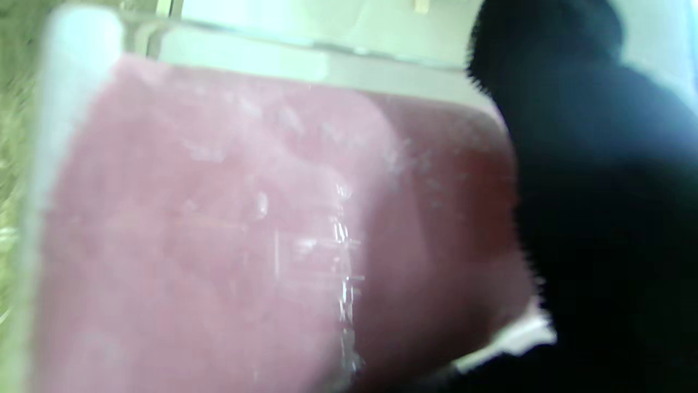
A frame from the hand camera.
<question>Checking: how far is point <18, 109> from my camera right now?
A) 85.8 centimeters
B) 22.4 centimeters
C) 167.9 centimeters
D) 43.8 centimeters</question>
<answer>B) 22.4 centimeters</answer>
